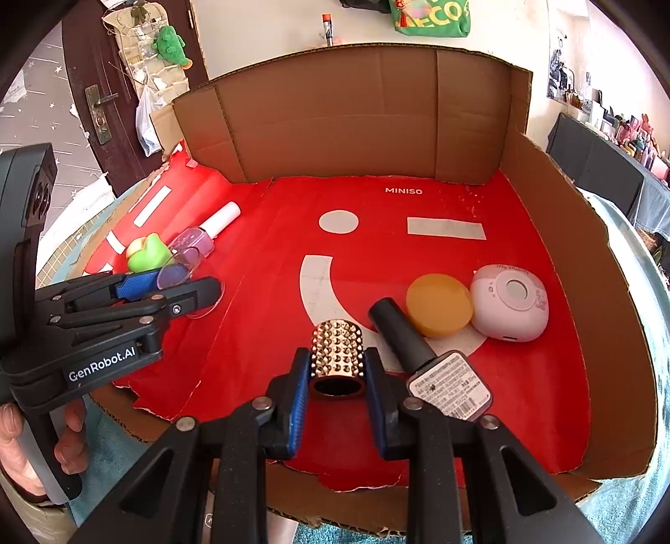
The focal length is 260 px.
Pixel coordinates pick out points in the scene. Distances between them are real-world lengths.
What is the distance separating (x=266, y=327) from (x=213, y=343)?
37 millimetres

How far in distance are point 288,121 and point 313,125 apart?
0.084ft

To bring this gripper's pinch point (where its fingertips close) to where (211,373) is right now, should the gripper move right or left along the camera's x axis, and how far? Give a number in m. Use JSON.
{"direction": "left", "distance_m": 0.074}

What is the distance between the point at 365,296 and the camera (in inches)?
6.11

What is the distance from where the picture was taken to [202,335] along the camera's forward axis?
149mm

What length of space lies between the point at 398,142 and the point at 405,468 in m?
0.247

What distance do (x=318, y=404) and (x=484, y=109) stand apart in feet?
0.842

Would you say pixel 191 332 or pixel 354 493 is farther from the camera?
pixel 191 332

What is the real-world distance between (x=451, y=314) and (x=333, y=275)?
0.079 meters

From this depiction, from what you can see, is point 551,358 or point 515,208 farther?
point 515,208

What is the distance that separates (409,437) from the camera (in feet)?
0.226

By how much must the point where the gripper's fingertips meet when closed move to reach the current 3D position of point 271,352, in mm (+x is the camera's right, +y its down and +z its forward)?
(-37, -2, 9)

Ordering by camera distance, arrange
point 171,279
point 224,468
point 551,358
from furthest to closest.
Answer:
point 171,279
point 551,358
point 224,468

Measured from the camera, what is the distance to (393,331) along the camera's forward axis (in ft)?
0.390

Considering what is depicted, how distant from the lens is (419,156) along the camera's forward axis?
21.2 cm

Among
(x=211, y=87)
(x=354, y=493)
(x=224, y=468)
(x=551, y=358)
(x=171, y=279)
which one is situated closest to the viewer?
(x=224, y=468)

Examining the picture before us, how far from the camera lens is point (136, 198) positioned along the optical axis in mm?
188

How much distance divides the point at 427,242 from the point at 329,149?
0.136 meters

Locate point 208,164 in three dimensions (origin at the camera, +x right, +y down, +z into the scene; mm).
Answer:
(-154, -153, 256)

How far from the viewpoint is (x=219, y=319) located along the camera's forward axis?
0.155 meters

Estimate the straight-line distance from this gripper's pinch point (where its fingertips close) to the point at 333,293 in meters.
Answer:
0.045

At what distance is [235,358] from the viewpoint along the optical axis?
137 mm

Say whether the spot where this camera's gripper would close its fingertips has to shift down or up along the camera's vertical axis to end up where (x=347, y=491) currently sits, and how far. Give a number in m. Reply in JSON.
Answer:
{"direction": "down", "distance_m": 0.040}

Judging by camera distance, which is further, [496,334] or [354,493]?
[496,334]

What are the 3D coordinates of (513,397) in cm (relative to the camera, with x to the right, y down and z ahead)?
(9.3, 5.6, 10.2)

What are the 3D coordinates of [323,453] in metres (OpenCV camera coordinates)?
(-0.006, 0.075, 0.101)

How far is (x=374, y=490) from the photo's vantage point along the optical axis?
0.078m
